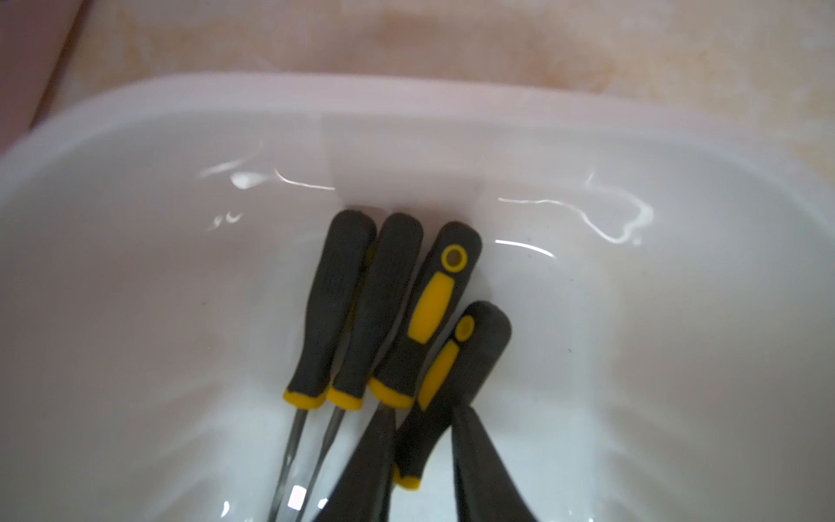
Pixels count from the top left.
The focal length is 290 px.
* **Euclidean distance to the handle near x=352, y=231 from fingertips:** 2.5 in.
